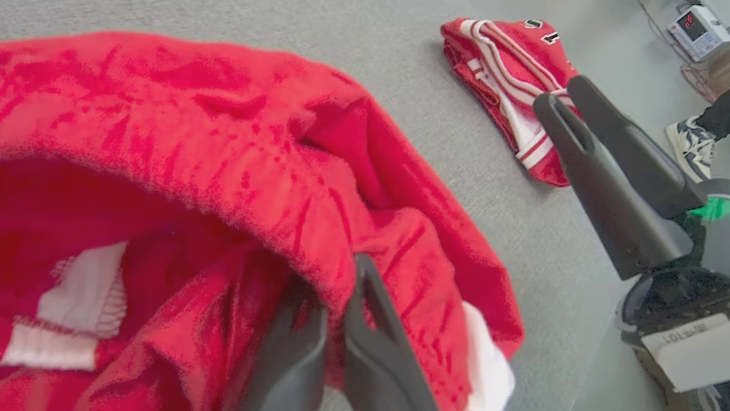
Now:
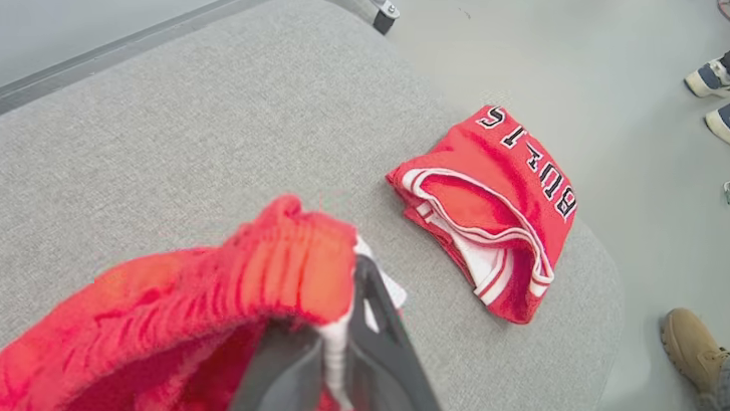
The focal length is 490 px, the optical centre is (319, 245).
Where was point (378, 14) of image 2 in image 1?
out of view
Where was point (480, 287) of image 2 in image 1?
[523, 150]
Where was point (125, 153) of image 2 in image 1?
out of view
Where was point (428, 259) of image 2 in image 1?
[474, 116]
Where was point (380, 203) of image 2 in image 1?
[430, 56]
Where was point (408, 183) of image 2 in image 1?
[466, 28]
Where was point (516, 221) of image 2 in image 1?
hidden
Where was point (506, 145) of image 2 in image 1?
[546, 41]
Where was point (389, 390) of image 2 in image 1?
on the gripper
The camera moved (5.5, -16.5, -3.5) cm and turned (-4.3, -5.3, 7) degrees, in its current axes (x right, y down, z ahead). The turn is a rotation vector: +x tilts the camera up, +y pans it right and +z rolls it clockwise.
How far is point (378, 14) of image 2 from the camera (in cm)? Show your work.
Match in image 1: out of view, so can't triangulate
Depth by eye ≈ 114.4 cm
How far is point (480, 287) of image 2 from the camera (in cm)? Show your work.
Match in image 1: (523, 150)
Lens distortion: small
Without the rotation = (523, 150) rotated by (4.3, 5.3, -7) degrees = (567, 77)
Disparity in y = 77 − 287 = -210 px
Pixels from centre = 77 − 245 = -168 px
Depth = (focal length × move down − pixels from centre × move ahead) / disparity = (490 × (-16.5) − (-168) × (-3.5)) / (-210) = (-8085 − 588) / (-210) = -8673 / (-210) = 41.3 cm
